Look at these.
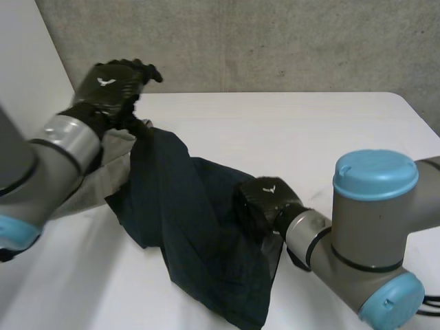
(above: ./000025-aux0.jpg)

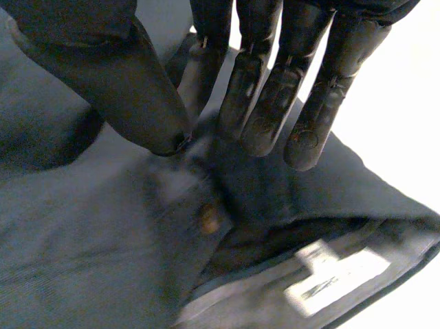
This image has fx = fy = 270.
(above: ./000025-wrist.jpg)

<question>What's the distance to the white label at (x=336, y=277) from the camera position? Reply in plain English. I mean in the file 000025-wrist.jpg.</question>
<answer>Somewhere near 15.9 cm.</answer>
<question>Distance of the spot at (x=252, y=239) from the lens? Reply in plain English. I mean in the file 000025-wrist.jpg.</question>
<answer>The spot at (x=252, y=239) sits about 17.0 cm away.</answer>
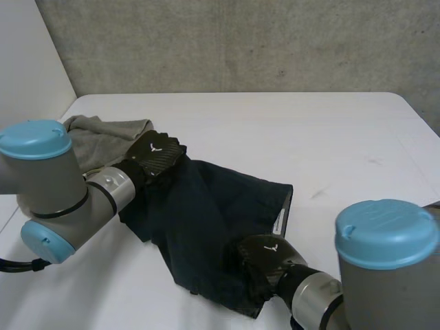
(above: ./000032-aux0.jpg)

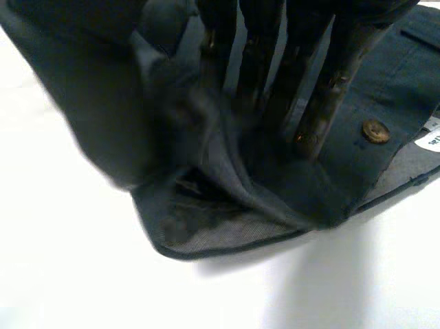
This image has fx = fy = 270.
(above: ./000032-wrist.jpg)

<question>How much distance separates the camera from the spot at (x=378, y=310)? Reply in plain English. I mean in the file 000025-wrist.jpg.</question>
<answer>Close to 14.5 cm.</answer>
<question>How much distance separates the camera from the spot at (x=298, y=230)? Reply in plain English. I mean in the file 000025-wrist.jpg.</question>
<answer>Looks like 18.3 cm.</answer>
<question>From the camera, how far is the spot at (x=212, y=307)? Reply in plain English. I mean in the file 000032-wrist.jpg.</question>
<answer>I'd say 14.1 cm.</answer>
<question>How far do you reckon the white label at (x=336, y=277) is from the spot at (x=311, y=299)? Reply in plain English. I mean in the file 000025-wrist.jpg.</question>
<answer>Just about 2.6 cm.</answer>
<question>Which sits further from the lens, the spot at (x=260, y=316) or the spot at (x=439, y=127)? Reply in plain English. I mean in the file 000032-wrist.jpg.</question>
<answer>Farther: the spot at (x=439, y=127)</answer>
